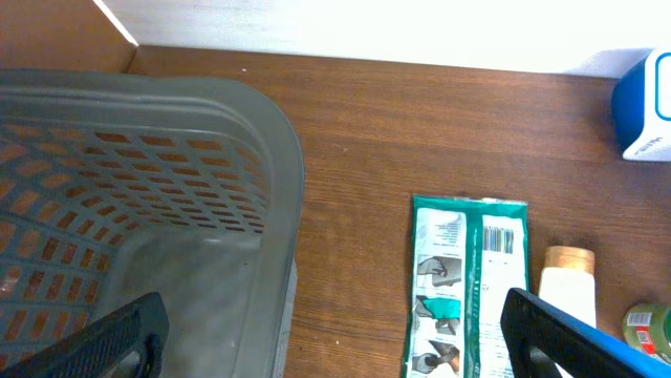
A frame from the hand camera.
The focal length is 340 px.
**To move the barcode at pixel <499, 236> closer to the middle of the picture, which way would it have to go, right or left?**
left

**Which half of a non-mirrored copy of this photo contains the barcode, left or right?**
right

**If this photo were cut into a left photo and a right photo, which one, right or left, would the packet at pixel <469, 234> mostly fit into?**
right

